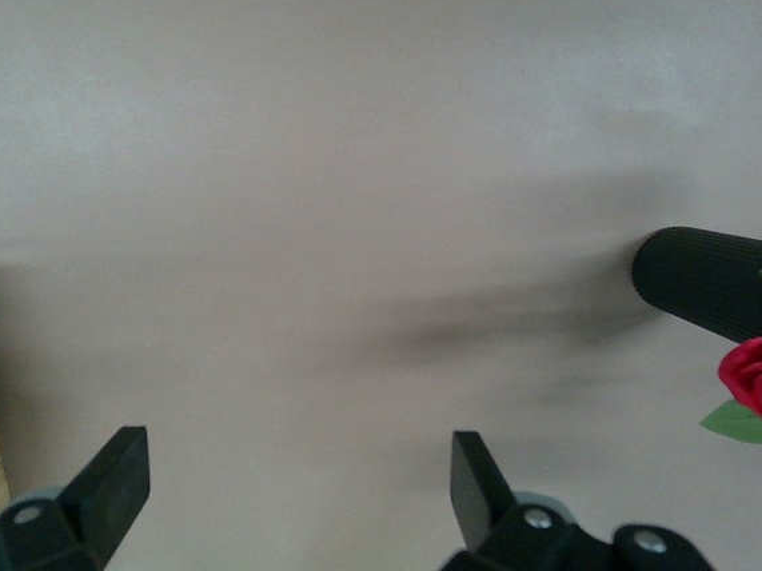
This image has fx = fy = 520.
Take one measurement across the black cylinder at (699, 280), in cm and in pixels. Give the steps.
True size ≈ 9.6 cm
Opposite edges: (692, 323), (709, 231)
Size in the image = √((709 - 692)² + (323 - 231)²) = 94 px
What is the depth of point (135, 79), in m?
0.541
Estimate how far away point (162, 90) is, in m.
0.544
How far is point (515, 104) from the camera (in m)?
0.554
